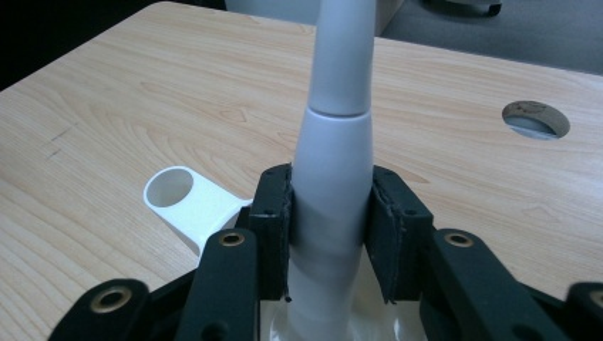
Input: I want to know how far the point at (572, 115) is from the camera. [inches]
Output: Approx. 10.1 in
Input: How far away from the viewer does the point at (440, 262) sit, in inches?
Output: Approx. 2.6 in
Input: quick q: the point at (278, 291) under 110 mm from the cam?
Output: Yes
